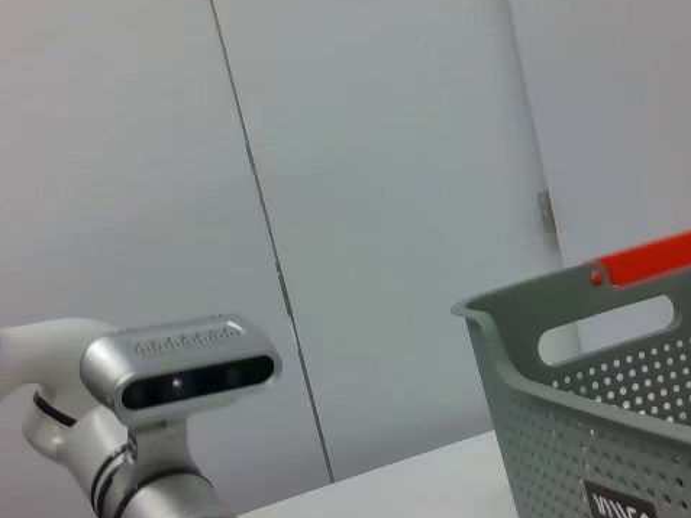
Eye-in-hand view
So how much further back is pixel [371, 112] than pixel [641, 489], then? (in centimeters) About 50.8 cm
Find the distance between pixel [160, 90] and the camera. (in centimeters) About 88.3 cm
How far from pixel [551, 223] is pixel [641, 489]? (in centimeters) About 55.9 cm
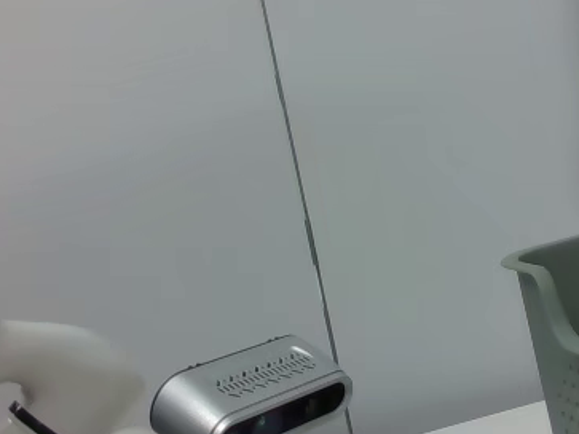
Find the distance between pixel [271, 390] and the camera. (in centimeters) About 49.7 cm
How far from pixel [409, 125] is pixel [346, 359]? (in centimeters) About 23.3 cm
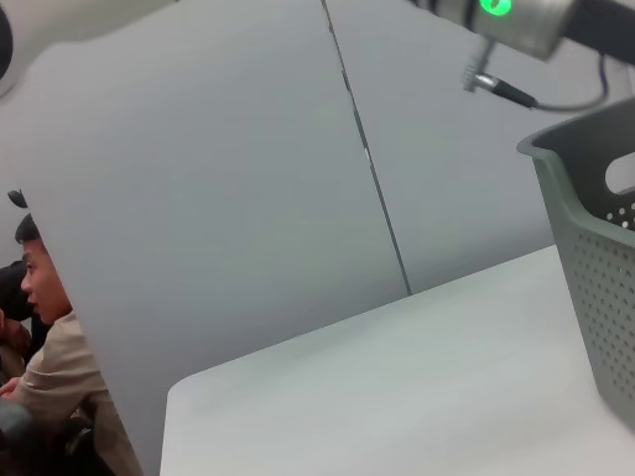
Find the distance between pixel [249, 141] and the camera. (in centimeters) About 86.1 cm
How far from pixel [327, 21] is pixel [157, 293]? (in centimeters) About 37.3 cm
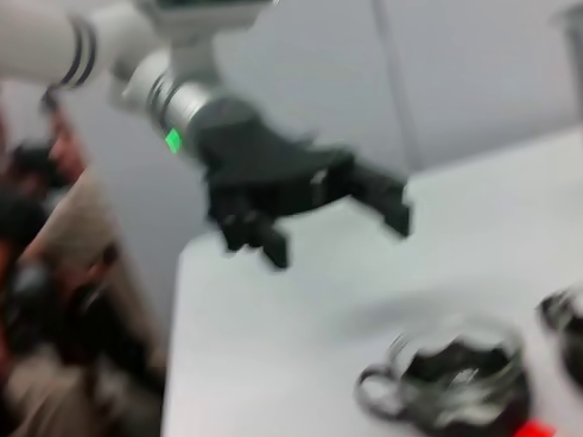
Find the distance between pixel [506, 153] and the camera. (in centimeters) About 80.2 cm
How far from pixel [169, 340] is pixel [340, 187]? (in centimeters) About 56.8 cm
